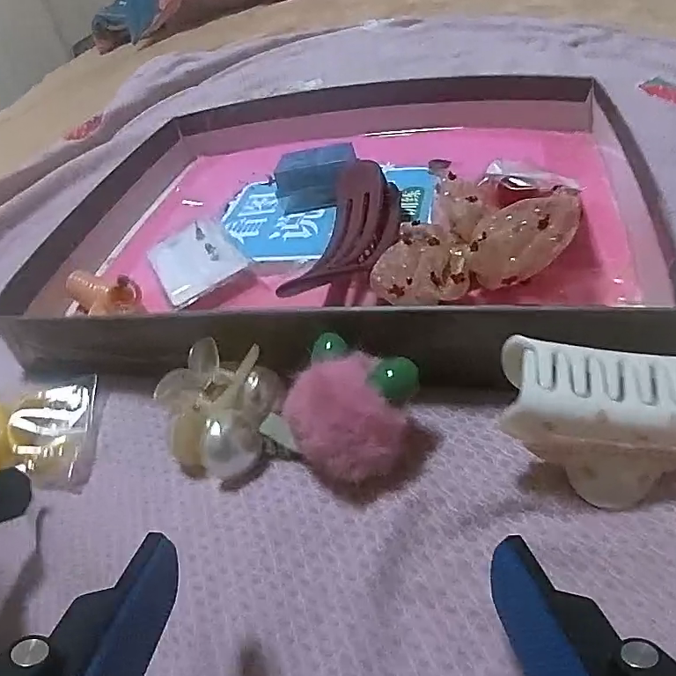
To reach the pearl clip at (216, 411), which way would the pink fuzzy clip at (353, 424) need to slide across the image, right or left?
left
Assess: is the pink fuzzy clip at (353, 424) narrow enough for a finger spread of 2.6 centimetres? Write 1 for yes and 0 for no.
0
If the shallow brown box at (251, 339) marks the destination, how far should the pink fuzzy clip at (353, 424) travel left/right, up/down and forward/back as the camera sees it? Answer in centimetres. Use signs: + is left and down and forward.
[+3.4, -2.8, +3.4]
